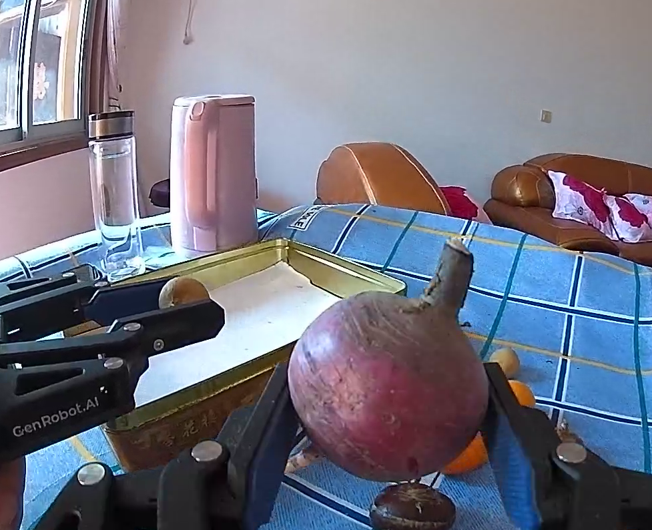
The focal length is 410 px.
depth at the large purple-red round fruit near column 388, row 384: 83mm.
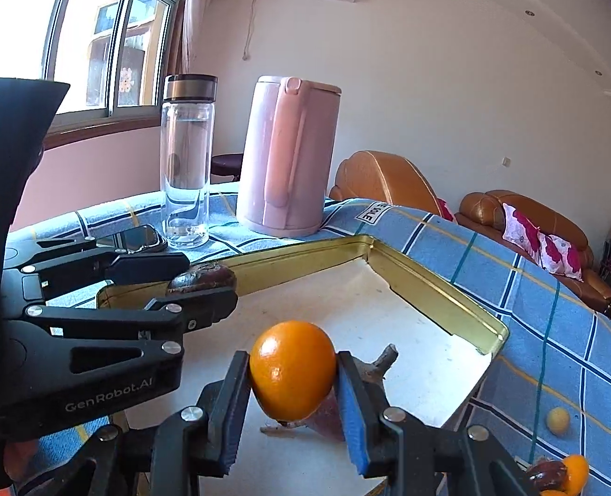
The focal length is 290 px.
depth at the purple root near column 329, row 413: 126mm.
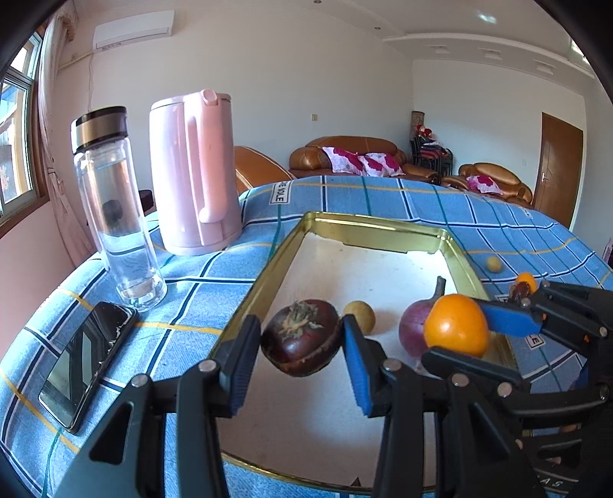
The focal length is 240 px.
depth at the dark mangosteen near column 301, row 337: 103mm.
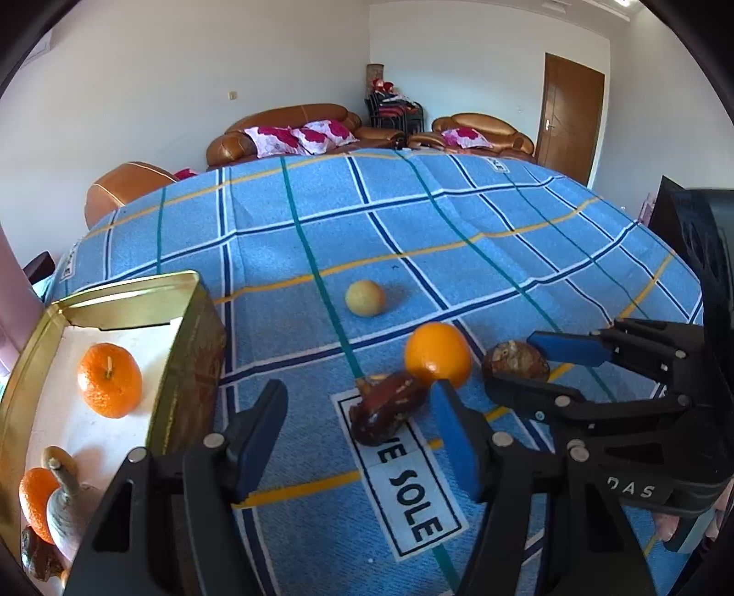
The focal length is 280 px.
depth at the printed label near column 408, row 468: 120mm.
